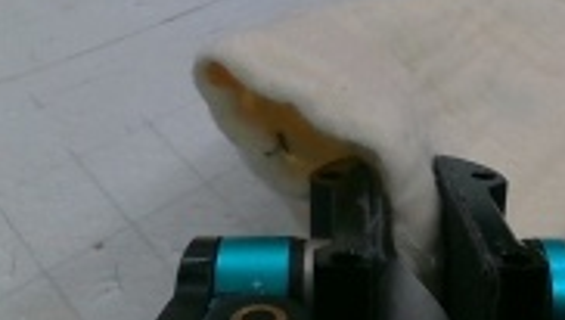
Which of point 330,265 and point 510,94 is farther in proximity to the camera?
point 510,94

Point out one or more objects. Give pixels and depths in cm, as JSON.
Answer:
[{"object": "cloth", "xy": [547, 76], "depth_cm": 18.8}]

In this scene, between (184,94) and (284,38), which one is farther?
(184,94)

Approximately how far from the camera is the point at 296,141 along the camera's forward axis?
11.4cm

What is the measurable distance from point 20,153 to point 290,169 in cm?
7.4

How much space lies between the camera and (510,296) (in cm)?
7.4

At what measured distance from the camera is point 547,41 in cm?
19.8

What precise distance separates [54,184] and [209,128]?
39mm

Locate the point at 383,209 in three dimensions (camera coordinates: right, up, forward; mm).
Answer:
(15, -7, 95)

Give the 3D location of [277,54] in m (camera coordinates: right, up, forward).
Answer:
(-0.001, 0.018, 0.117)

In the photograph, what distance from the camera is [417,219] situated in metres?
0.098

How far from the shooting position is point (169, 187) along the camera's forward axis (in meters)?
0.156

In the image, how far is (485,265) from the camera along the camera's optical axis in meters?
0.076

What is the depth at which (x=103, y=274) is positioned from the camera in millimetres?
139

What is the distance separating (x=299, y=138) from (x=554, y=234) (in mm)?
71

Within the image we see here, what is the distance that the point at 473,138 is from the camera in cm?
17.0

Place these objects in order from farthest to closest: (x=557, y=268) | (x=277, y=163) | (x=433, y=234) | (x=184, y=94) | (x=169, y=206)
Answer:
(x=184, y=94), (x=169, y=206), (x=277, y=163), (x=433, y=234), (x=557, y=268)

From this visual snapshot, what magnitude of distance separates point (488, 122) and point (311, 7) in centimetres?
6.8
